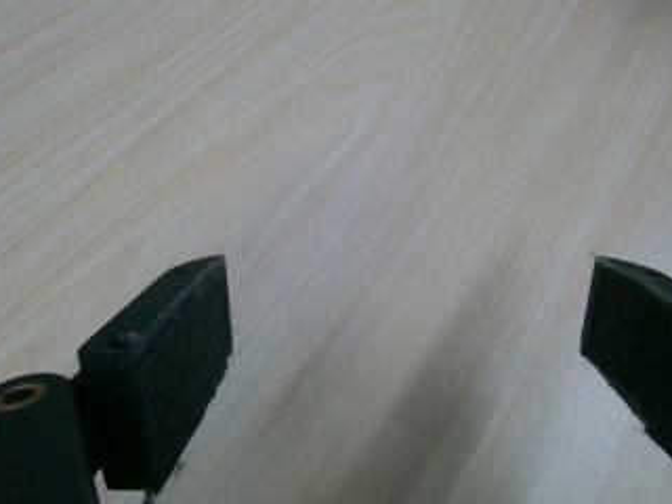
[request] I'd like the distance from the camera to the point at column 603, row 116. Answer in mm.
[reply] Close to 171 mm.
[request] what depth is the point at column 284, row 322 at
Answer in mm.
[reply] Roughly 137 mm from the viewpoint.
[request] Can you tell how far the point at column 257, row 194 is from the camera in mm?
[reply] About 158 mm from the camera.
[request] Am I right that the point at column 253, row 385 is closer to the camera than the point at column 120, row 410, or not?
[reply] No
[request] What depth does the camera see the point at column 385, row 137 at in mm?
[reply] Looks like 168 mm.
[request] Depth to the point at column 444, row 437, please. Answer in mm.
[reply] Depth: 122 mm.
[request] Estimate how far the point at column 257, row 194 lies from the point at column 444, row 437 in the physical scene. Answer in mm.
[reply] It's about 97 mm.
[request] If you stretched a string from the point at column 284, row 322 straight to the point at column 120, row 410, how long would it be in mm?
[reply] Roughly 74 mm in a straight line.
